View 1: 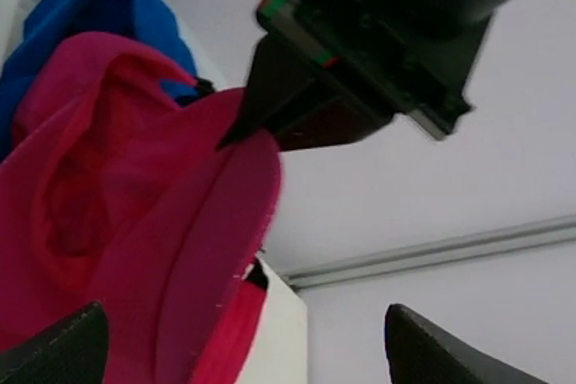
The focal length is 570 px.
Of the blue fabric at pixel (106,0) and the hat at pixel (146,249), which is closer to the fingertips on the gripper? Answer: hat
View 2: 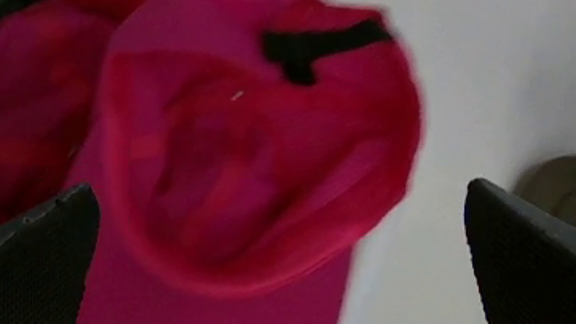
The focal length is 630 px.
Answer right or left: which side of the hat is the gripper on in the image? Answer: right
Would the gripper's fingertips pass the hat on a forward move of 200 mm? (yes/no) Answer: Yes.
